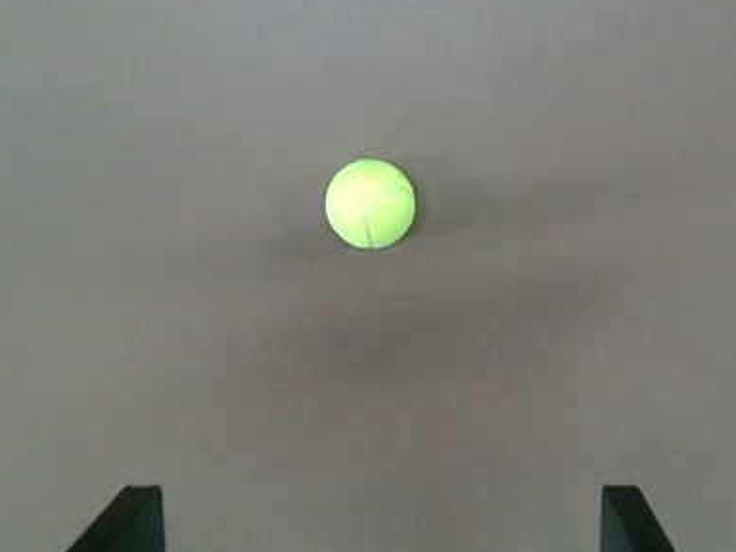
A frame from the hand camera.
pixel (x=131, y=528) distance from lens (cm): 14.4
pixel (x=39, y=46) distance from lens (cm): 56.5
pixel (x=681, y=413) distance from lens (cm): 61.8
